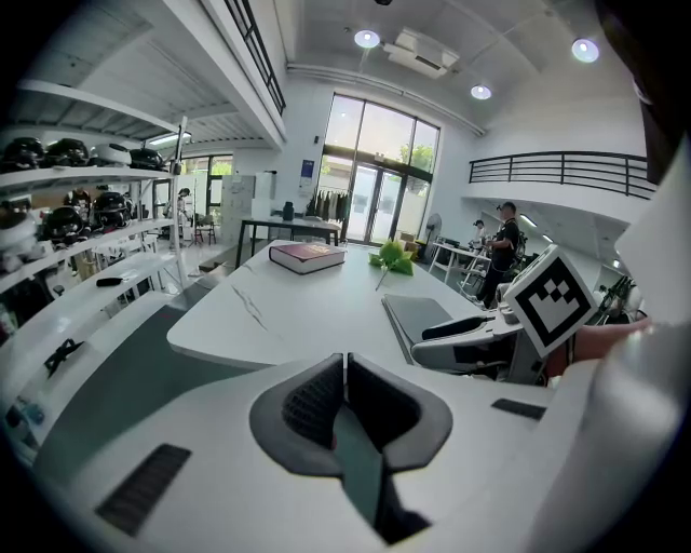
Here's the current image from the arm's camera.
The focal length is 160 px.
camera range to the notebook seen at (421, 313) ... 33 centimetres.
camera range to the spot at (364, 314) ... 31 centimetres.
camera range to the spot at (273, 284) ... 37 centimetres.
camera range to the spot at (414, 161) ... 431 centimetres.
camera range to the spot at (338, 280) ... 45 centimetres.
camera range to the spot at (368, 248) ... 479 centimetres.
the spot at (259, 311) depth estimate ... 27 centimetres.
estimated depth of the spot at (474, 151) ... 398 centimetres.
